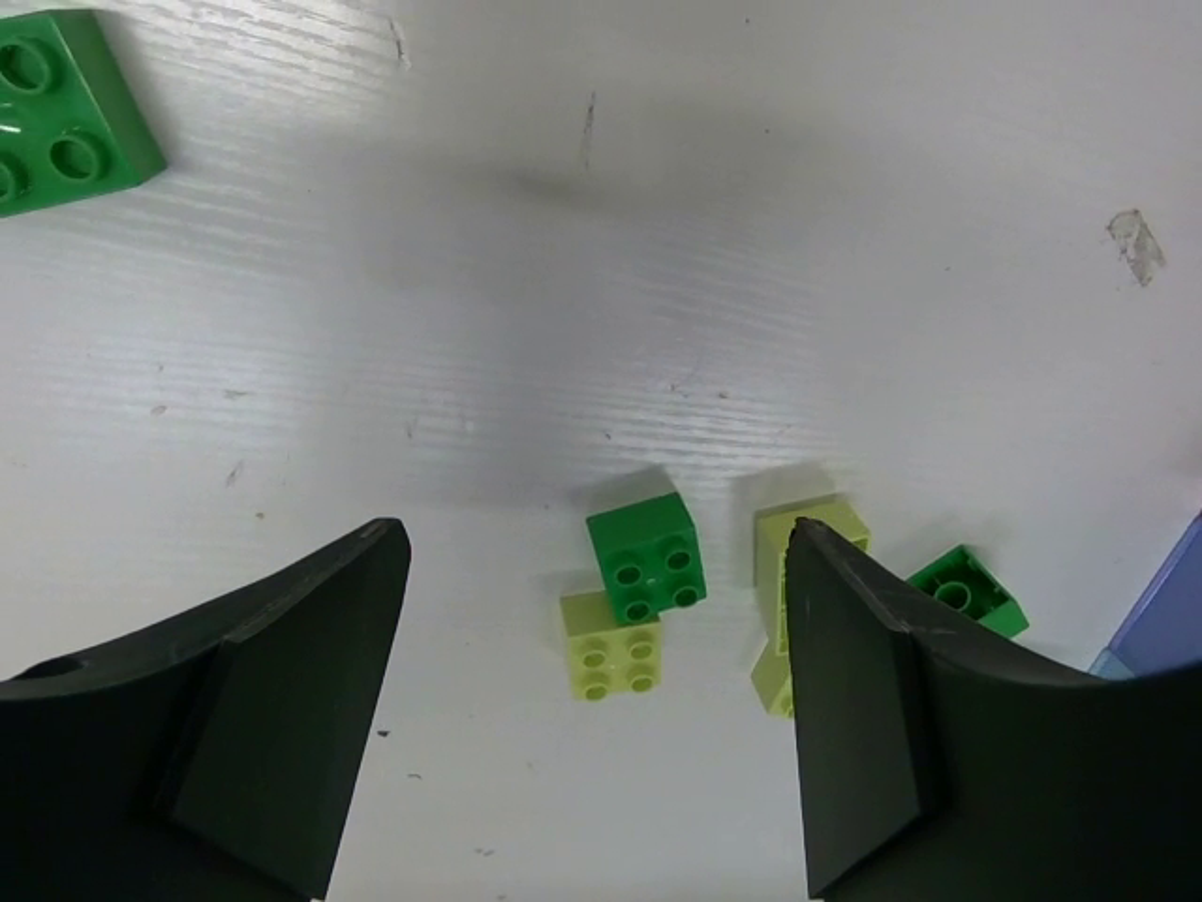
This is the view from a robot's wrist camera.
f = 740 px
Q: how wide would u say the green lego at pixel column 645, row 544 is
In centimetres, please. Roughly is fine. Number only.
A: 3
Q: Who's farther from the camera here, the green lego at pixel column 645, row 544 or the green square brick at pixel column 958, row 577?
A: green square brick
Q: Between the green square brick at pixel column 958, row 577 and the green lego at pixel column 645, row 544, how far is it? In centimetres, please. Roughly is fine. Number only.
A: 13
